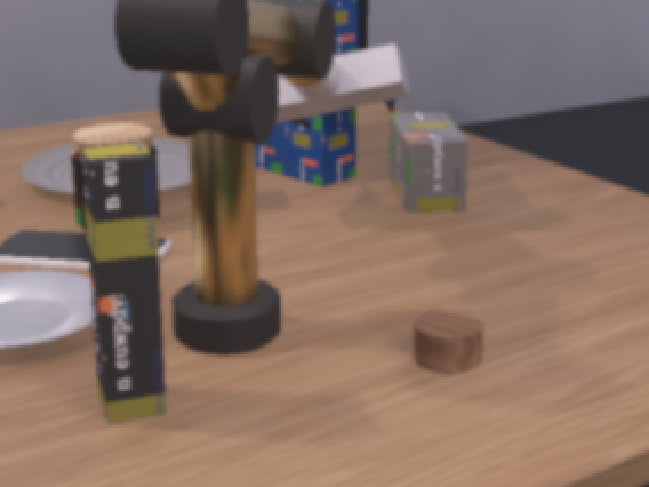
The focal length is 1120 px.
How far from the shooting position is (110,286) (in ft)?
2.48

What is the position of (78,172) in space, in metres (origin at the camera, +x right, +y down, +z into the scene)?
(-0.245, -0.071, 1.125)

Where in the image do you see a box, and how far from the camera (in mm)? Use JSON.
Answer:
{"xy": [124, 280], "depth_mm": 756}

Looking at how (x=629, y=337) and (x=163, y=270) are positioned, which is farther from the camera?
(x=163, y=270)

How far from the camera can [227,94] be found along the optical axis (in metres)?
0.81

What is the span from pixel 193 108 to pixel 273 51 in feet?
0.29

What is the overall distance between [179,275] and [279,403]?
0.861ft

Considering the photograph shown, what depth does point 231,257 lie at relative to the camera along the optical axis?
874 millimetres

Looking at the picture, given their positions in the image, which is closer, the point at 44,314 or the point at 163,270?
the point at 44,314

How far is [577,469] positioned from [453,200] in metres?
0.51

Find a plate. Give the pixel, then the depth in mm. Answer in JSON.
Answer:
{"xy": [7, 309], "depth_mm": 961}

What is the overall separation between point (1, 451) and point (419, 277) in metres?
0.42

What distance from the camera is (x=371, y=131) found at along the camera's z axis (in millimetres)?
1519

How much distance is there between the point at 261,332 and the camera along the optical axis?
88.8 cm

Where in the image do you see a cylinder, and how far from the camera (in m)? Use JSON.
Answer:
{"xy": [449, 341], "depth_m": 0.844}

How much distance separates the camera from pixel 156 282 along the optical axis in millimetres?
765

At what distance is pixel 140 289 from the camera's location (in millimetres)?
762

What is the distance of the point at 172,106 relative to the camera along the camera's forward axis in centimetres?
83.1

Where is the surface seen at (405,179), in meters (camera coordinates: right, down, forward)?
(0.087, -0.069, 1.200)
